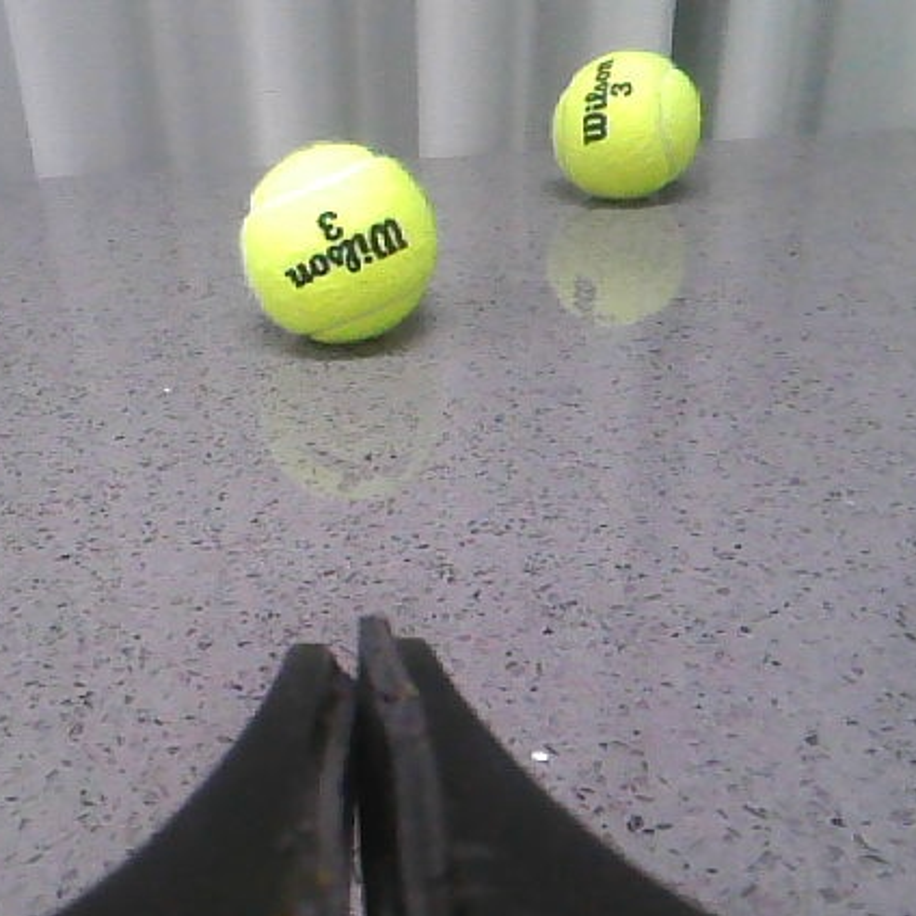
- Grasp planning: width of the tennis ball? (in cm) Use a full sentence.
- The true width of the tennis ball is 6.6 cm.
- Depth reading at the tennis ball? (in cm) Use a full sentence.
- The camera is separated from the tennis ball by 34.3 cm.
